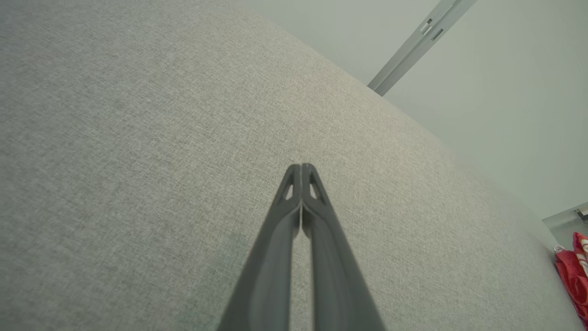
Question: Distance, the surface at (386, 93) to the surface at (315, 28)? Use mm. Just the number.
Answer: 313

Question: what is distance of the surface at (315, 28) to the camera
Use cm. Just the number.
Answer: 65.7

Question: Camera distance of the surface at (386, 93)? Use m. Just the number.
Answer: 0.751

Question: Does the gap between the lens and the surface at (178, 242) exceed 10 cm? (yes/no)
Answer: yes

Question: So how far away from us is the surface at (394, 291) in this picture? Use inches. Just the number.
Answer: 6.9

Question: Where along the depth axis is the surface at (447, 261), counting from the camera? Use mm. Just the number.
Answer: 219

